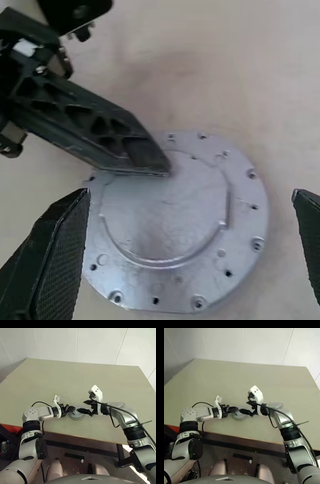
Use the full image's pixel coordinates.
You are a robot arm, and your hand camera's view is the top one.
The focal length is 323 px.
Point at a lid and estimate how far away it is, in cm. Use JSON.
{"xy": [180, 227], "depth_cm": 13.7}
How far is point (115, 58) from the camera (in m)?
0.23
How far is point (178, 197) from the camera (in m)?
0.14
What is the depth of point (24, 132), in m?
0.15
